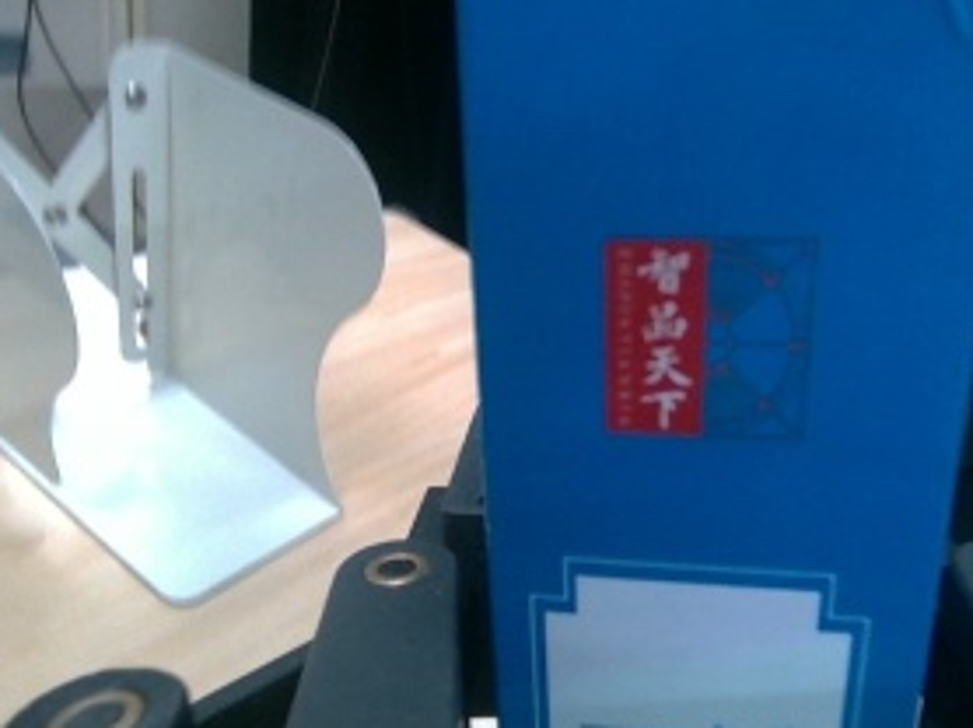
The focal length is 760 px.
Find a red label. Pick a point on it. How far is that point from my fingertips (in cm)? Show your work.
Where the fingertips would meet: at (643, 452), depth: about 11.4 cm
Red label: at (656, 267), depth: about 5.5 cm
Ahead = object depth - fingertip depth = 5.5 - 11.4 = -5.9 cm
Right of the fingertips: about -0.4 cm
Down from the fingertips: about -1.7 cm
Total distance = sqrt(ahead^2 + right^2 + down^2) = sqrt((-5.9)^2 + (-0.4)^2 + (-1.7)^2) = 6.2 cm
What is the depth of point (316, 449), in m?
0.356
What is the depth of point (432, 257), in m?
0.615
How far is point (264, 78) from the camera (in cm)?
138.3
